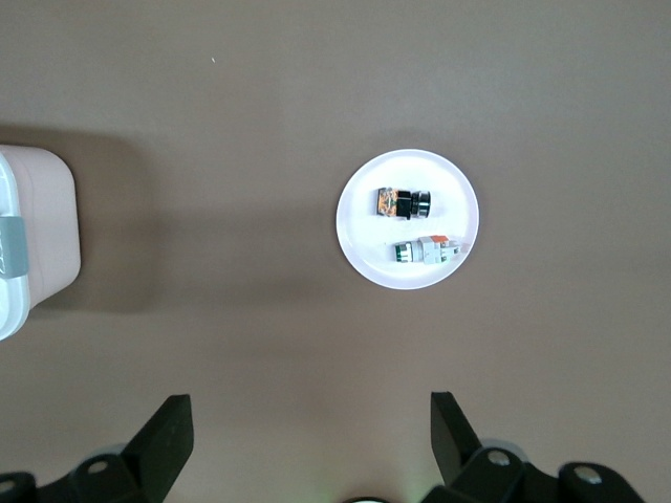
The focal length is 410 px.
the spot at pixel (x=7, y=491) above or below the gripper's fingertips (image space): below
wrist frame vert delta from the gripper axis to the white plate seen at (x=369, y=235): up: 3.9 cm
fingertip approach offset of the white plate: 39.5 cm
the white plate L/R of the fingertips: right
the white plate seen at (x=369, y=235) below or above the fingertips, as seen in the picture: above
